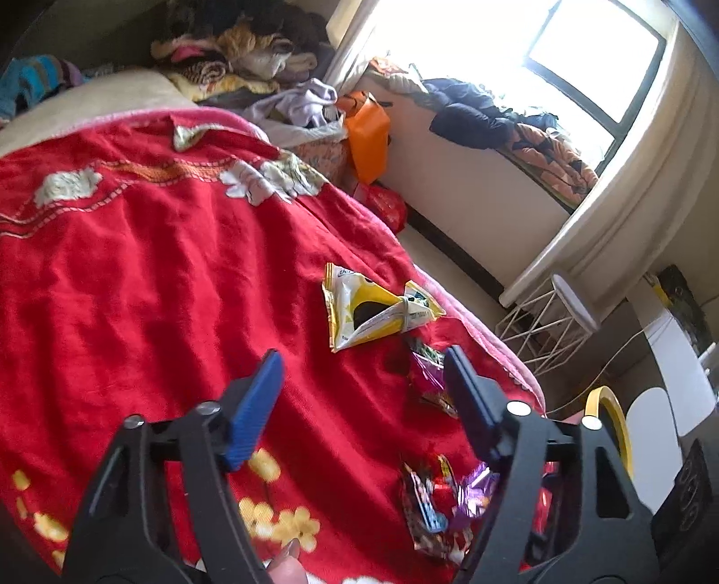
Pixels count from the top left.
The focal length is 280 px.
**Question:** Depth estimate for point (260,254), please.
**Answer:** Approximately 22.4 cm.

**Question:** Has point (386,71) got more than 200 cm of space between it and the camera? (yes/no)
**Answer:** no

**Question:** At what distance from the camera does point (296,393) appear?
**Answer:** The depth is 15.1 cm.

